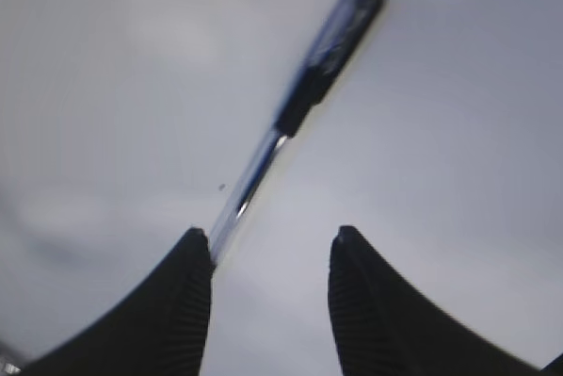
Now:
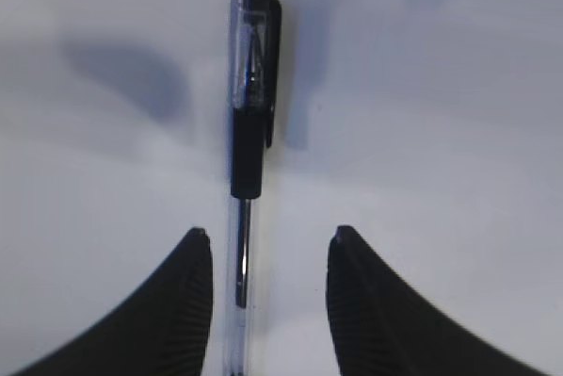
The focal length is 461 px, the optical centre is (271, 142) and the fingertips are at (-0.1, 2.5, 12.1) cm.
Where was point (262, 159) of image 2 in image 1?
[308, 111]
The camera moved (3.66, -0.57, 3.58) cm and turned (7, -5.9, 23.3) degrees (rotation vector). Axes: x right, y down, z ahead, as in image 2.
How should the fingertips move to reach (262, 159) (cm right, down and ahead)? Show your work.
In image 1: (308, 111)
Lens distortion: small
Corrected for the turn = (308, 111) rotated by (-7, 5.9, -23.3) degrees = (351, 144)
Parallax in x = 351 - 262 = 89 px
Pixels from centre = 351 - 271 = 80 px
Depth = (focal length * move right - pixels from centre * move ahead) / parallax = (461 * 3.66 - 80 * 3.58) / 89 = (1687.26 - 286.4) / 89 = 1400.86 / 89 = 15.7 cm
Right of the camera = (x - centre x) * depth / focal length = (262 - 271) * 15.7 / 461 = -0.3 cm
Down from the camera = (y - centre y) * depth / focal length = (159 - 142) * 15.7 / 461 = 0.6 cm
From the fingertips = (right, down, depth) - fingertips = (-0.3, 0.6, 15.7) - (-0.1, 2.5, 12.1) = (-0.2, -1.9, 3.6) cm
Would closing now pinch that exact spot? no
